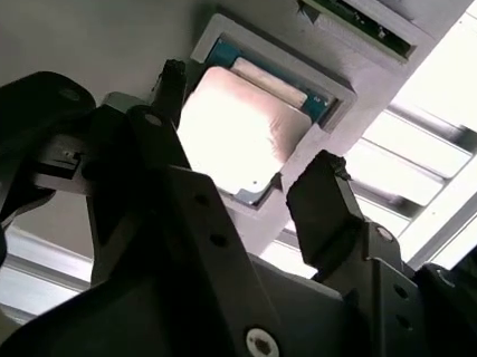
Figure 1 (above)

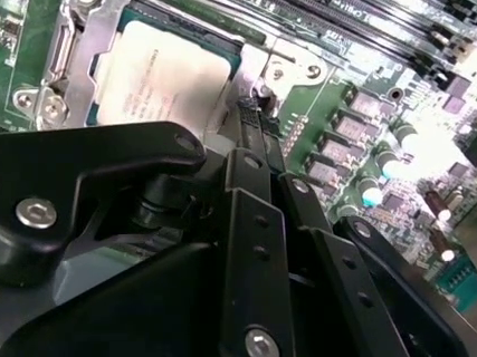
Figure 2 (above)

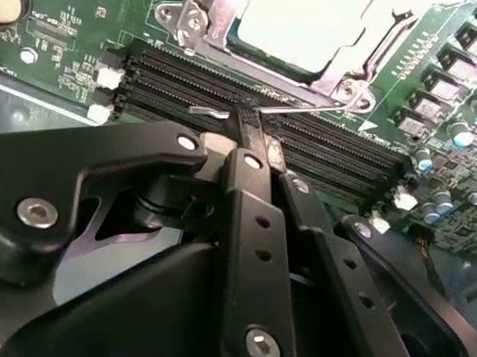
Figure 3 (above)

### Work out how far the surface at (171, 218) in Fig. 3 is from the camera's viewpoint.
4.3 in

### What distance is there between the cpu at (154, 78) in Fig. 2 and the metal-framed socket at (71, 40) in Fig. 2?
1.2 in

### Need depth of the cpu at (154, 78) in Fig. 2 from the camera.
6.0 in

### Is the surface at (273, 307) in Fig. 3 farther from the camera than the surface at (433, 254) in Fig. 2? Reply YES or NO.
NO

